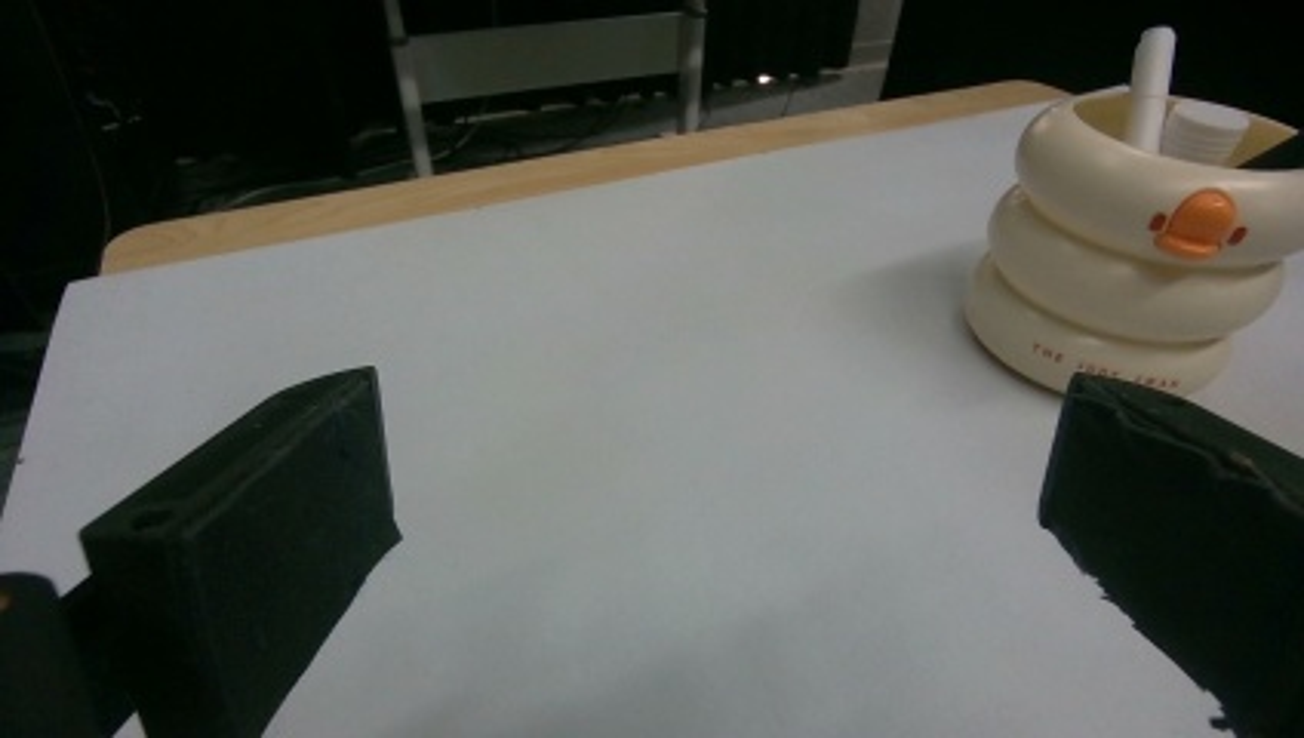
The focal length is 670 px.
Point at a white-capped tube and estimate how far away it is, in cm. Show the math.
Pixel: (1204, 124)
Edge pixels: (1165, 123), (1240, 142)
Size in pixels = √((1240 - 1165)² + (142 - 123)²) = 77 px
Physical size ≈ 2.8 cm
Depth = focal length × physical size / size in pixels = 670 × 2.8 / 77 = 24.4 cm
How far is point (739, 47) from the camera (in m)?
2.331
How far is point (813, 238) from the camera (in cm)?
37.1
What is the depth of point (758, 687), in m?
0.181
